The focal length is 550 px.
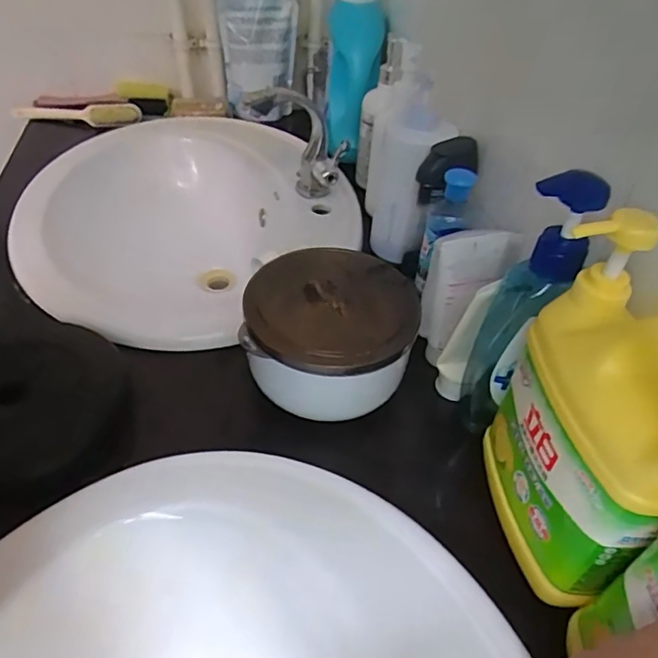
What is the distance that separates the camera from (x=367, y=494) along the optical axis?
0.43 m

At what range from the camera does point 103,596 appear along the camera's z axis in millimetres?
416

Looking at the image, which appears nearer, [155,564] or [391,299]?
[155,564]

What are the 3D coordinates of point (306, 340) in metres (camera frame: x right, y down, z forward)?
(-0.018, 0.010, 0.441)

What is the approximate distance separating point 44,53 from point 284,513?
1025mm

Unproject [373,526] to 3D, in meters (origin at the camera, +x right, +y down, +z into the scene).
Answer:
(0.034, 0.151, 0.418)

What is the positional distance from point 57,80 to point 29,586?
1017mm

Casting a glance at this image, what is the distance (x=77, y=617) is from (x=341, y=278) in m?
0.34

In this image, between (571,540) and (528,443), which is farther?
(528,443)

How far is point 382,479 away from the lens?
504 mm

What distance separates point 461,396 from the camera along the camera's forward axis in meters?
0.52

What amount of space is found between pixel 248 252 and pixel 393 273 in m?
0.38

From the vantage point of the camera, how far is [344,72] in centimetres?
81.6

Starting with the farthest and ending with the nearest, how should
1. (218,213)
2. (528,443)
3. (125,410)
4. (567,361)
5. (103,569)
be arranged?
(218,213) > (125,410) > (103,569) > (528,443) > (567,361)

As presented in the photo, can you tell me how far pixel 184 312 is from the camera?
0.83m

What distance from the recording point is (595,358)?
1.020ft

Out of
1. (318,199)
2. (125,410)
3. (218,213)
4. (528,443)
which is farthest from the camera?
(218,213)

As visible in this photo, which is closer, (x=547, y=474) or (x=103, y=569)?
(x=547, y=474)

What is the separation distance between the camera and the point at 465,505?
502 mm

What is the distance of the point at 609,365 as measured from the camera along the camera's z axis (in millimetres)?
303

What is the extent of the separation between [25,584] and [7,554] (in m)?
0.03

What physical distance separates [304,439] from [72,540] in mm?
203

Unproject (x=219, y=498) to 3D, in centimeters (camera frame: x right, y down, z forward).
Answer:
(-8.7, 13.5, 43.6)
